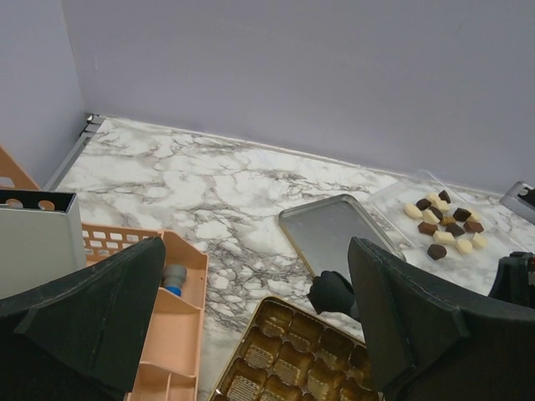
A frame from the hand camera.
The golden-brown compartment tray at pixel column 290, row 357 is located 12.4 in from the end effector's fingertips.
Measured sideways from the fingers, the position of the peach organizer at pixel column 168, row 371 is 3.9 in to the left.
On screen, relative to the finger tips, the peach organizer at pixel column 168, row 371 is lower.
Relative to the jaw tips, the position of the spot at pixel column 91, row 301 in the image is lower.
